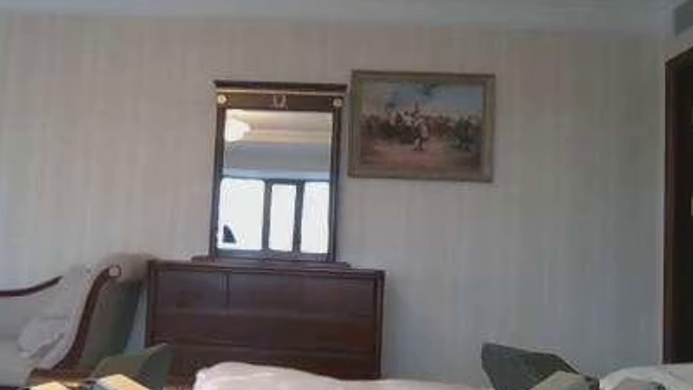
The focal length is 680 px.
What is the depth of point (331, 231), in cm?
374.5
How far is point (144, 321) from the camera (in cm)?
369.3
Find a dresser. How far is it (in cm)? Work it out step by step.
Pixel: (312, 318)
Endpoints: (146, 328), (380, 328)
Apparent size = 380 - 146 = 234 px
True size: about 113.4 cm
Distance = focal length * true size / apparent size = 680 * 113.4 / 234 = 329.5 cm
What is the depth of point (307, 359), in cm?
327.7
